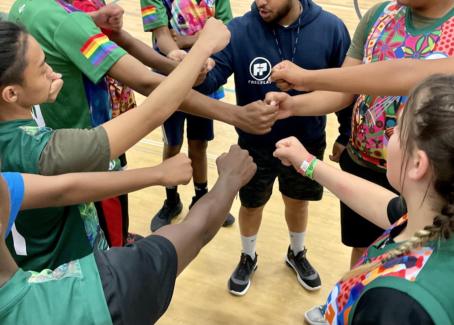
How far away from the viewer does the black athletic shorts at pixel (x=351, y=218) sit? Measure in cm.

Maybe 253 cm.

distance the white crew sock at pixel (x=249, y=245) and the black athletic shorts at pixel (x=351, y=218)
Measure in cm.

It comes to 68 cm.

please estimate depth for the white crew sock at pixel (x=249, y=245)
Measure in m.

I'd say 3.05 m.

